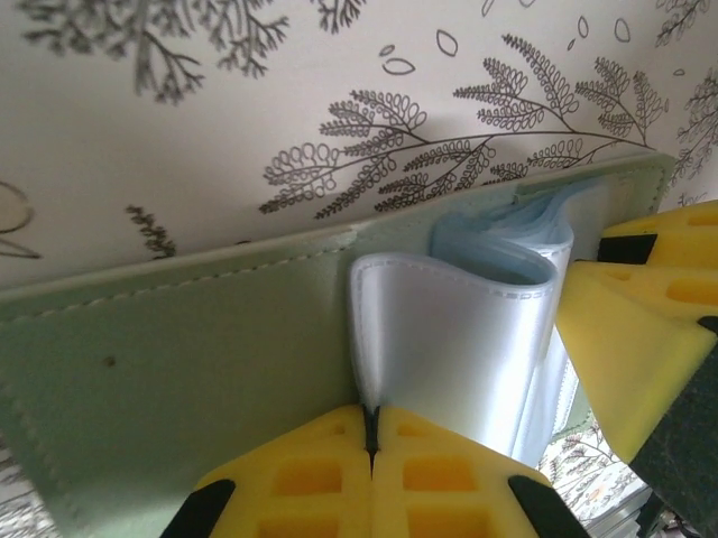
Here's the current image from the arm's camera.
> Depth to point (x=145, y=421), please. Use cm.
It's roughly 7.7 cm from the lens.
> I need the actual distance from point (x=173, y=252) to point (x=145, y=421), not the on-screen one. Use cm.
They're about 3.2 cm apart.
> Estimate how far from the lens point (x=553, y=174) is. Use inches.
About 4.1 in from the camera.
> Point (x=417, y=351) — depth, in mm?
Somewhere near 92 mm.
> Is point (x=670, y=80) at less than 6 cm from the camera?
No.
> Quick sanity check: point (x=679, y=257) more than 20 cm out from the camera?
No.
